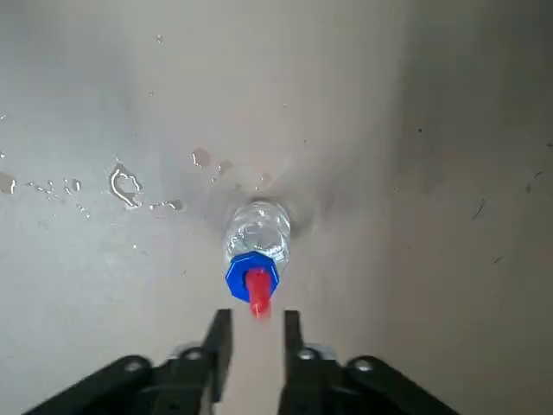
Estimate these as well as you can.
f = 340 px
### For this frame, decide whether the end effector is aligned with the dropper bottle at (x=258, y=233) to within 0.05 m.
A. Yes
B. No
A

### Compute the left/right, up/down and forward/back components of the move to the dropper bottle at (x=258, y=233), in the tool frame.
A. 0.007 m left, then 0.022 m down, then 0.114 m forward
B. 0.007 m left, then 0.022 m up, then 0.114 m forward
B

